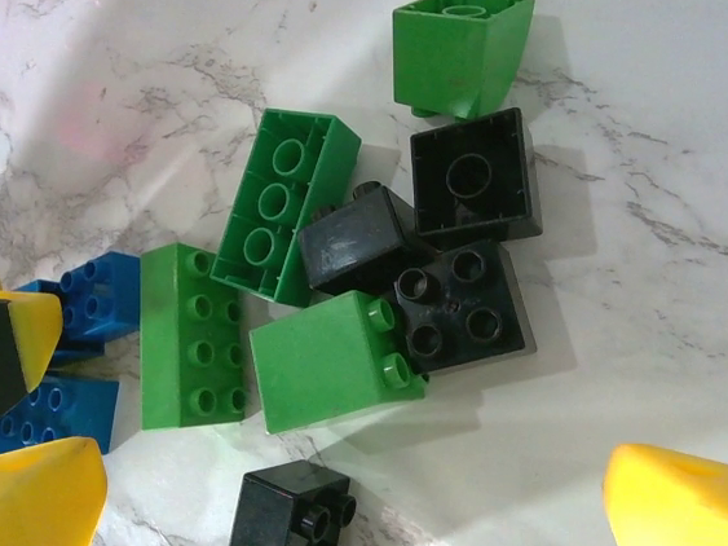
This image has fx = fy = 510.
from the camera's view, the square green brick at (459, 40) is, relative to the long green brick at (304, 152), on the right.
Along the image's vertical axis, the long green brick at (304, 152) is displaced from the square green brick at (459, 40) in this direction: down.
